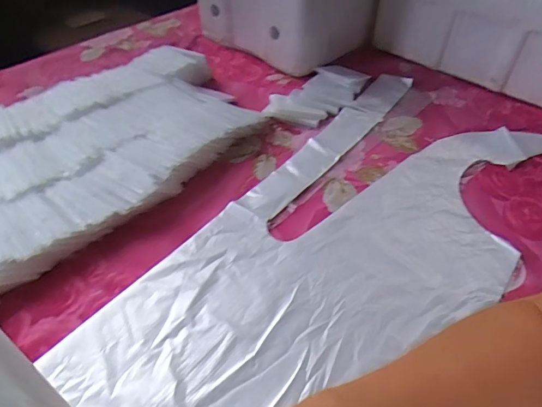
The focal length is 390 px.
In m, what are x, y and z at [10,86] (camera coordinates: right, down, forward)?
(-0.437, -0.196, 0.658)

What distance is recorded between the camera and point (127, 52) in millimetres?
756

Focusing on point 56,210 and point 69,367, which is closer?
point 69,367

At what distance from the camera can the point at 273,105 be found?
0.611 metres

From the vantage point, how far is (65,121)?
1.730 ft

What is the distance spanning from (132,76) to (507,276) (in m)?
0.579

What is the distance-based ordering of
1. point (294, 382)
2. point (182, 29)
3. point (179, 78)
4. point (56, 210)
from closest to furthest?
point (294, 382)
point (56, 210)
point (179, 78)
point (182, 29)

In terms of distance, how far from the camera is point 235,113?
0.574m

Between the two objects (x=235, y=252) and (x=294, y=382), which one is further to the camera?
(x=235, y=252)

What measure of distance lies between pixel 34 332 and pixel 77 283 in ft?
0.192

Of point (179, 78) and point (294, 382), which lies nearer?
point (294, 382)

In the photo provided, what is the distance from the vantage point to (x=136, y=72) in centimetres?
62.0

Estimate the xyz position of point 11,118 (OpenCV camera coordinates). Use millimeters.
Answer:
(-345, -113, 522)

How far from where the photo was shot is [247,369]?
0.351 metres

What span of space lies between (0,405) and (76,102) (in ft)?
1.565

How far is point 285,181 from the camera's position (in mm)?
515

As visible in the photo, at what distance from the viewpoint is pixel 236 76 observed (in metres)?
0.716

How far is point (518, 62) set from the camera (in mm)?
655

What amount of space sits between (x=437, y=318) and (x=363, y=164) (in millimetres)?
237

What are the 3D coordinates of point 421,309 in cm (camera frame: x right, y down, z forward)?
(15.2, 10.7, 39.6)

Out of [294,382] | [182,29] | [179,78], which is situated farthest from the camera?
[182,29]

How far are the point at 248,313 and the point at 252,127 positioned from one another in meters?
0.283

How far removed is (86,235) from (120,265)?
49 millimetres
